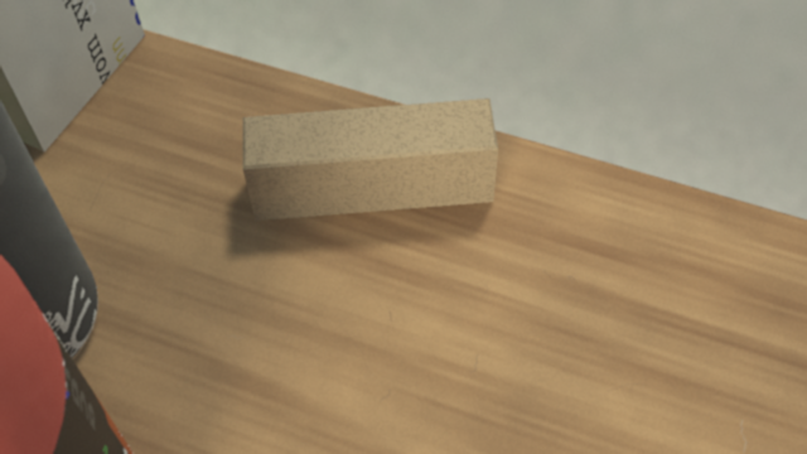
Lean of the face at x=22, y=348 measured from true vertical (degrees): 29
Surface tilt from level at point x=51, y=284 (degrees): 90
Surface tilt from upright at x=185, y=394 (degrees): 90
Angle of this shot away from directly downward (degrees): 32
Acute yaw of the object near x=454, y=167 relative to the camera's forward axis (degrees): 87
